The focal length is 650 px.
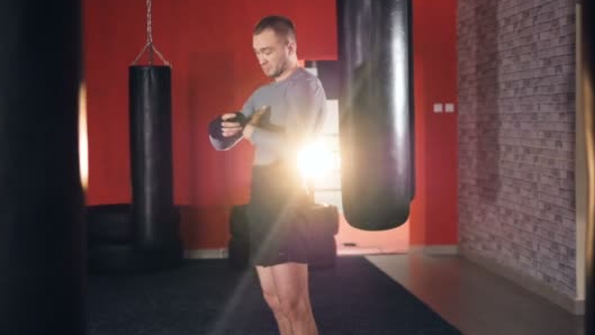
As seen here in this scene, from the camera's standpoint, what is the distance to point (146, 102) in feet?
15.9

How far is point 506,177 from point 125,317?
9.98ft

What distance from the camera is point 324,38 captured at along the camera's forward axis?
20.0 ft

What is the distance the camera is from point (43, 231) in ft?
3.37

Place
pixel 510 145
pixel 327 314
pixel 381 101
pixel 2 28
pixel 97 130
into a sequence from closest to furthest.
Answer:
pixel 2 28, pixel 381 101, pixel 327 314, pixel 510 145, pixel 97 130

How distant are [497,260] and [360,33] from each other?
390 cm

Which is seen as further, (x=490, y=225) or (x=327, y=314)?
(x=490, y=225)

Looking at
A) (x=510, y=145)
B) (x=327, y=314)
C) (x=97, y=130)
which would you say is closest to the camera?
(x=327, y=314)

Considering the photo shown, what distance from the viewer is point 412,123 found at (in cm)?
213

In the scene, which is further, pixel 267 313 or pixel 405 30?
pixel 267 313

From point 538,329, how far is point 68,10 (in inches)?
137

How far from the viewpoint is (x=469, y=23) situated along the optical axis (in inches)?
229

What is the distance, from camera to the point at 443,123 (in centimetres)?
617

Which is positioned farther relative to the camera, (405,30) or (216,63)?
(216,63)

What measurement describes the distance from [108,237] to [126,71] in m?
1.58

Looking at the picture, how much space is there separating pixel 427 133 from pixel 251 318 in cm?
292

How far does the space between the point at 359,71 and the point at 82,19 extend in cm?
94

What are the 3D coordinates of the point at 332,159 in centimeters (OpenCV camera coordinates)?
(49, -12, 923)

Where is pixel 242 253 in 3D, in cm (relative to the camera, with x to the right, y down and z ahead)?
(-47, 74, 558)

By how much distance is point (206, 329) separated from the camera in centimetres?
381

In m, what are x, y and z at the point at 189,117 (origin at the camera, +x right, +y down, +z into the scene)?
(-1.00, -0.46, 6.02)

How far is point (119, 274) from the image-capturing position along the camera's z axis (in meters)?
5.31

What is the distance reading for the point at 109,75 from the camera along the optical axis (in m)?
5.95
